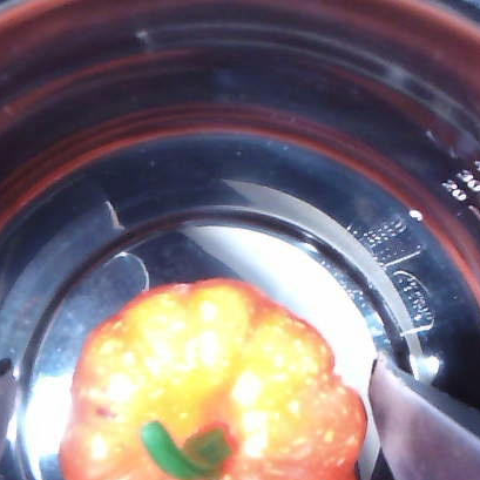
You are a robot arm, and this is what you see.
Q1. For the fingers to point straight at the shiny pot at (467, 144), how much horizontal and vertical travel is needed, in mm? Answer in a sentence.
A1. You point straight at the shiny pot after moving 70mm to the right and 53mm up.

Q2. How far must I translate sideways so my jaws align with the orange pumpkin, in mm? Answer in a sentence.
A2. Measured left/right from the fingertips, the orange pumpkin sits 6mm to the right.

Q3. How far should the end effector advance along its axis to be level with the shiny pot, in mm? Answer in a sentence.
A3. Ignoring sideways offset, the shiny pot is ahead of the fingertips along the approach axis by 22mm.

